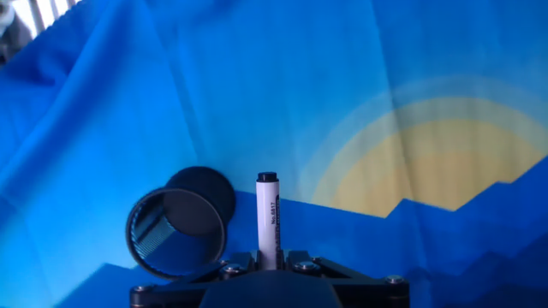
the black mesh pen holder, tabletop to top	9cm
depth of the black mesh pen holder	45cm
